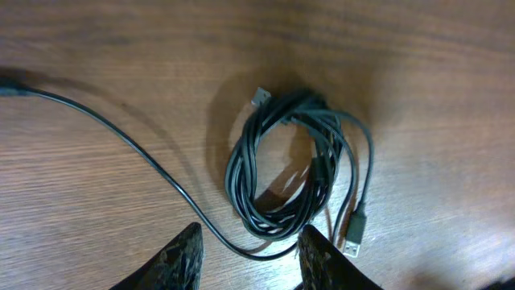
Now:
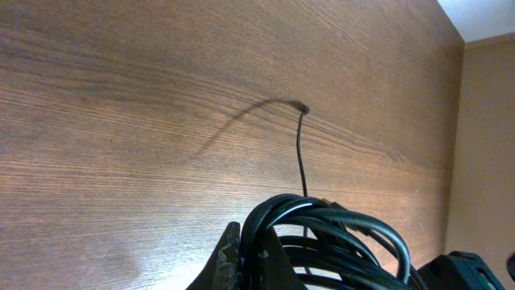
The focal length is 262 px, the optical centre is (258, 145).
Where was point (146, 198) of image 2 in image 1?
[192, 174]
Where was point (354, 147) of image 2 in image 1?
[492, 57]
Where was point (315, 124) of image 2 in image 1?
[427, 30]
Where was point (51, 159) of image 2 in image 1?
[59, 142]
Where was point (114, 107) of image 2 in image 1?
[120, 56]
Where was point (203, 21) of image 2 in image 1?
out of view
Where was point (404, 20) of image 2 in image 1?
out of view
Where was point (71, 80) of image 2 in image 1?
[48, 27]
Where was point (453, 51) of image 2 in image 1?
out of view
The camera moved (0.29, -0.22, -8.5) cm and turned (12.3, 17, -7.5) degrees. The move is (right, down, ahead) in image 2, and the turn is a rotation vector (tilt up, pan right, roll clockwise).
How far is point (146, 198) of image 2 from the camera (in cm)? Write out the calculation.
Match in image 1: (192, 174)
Lens distortion: small
Corrected for the turn = (192, 174) rotated by (-12.3, -17, 7.5) degrees = (85, 225)
Parallax in x = 85 − 146 = -61 px
Pixels from centre = 85 − 258 = -173 px
Depth = (focal length × move right − pixels from centre × move ahead) ÷ parallax = (262 × 0.29 − (-173) × (-8.5)) ÷ (-61) = (75.98 − 1470.5) ÷ (-61) = -1394.52 ÷ (-61) = 22.9 cm
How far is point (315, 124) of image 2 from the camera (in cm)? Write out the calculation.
Match in image 1: (427, 30)
Lens distortion: small
Corrected for the turn = (427, 30) rotated by (-12.3, -17, 7.5) degrees = (334, 116)
Parallax in x = 334 − 315 = 19 px
Pixels from centre = 334 − 258 = 76 px
Depth = (focal length × move right − pixels from centre × move ahead) ÷ parallax = (262 × 0.29 − 76 × (-8.5)) ÷ 19 = (75.98 − (-646)) ÷ 19 = 721.98 ÷ 19 = 38.0 cm
